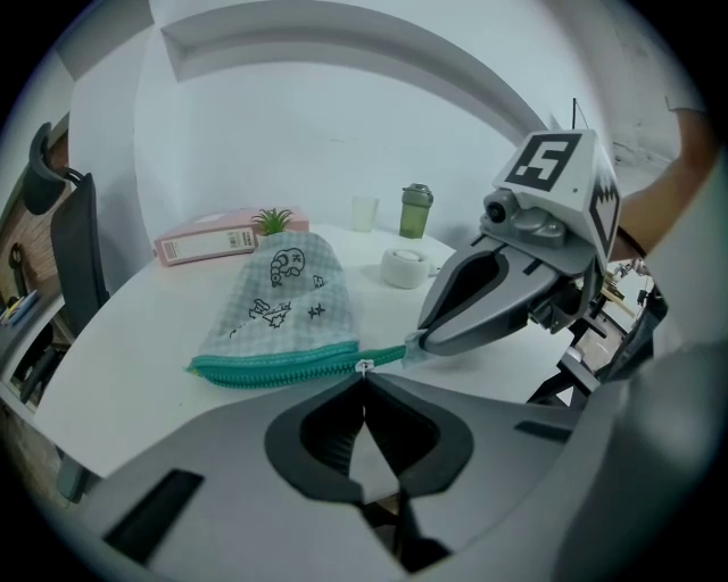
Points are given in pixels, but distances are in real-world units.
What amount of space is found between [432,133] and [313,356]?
2.737ft

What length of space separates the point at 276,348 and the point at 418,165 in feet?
2.496

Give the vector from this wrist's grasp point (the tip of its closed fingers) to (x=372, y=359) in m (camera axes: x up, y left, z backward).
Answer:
(-0.003, 0.001, -0.018)

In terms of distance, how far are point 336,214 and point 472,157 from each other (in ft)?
2.293

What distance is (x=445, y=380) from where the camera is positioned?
0.129 meters

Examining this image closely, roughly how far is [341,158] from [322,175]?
8.9 cm

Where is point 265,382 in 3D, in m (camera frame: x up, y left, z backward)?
(-0.067, 0.069, -0.102)

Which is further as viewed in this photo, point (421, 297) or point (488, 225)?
point (421, 297)

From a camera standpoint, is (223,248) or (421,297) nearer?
(421,297)

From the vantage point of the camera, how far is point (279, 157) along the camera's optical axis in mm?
442

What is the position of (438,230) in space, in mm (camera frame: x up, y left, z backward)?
(283, -367, -779)

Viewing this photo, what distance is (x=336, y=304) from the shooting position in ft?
0.549

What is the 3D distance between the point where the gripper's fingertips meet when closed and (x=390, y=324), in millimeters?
77

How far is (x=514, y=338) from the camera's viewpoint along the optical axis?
0.175m

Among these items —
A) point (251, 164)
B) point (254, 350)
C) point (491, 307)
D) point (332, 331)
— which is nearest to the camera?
point (491, 307)

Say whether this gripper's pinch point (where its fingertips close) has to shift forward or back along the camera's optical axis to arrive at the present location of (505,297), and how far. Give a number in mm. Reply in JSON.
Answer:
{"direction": "back", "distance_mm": 26}

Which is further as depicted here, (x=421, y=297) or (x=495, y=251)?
(x=421, y=297)

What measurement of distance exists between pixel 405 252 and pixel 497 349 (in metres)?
0.181

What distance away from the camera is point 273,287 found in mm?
171

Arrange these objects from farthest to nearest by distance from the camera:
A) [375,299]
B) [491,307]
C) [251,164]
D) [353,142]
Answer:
[353,142]
[251,164]
[375,299]
[491,307]

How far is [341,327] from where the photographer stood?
0.488 ft

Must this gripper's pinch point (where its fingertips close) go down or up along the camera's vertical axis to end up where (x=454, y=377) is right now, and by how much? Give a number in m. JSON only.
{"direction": "down", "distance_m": 0.026}

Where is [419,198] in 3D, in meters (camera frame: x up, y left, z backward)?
(0.242, -0.150, -0.421)

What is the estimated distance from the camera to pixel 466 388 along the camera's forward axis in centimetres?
12.2

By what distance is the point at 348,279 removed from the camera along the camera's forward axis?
0.840 ft

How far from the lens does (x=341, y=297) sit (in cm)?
18.3

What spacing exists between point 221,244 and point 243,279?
0.193 meters
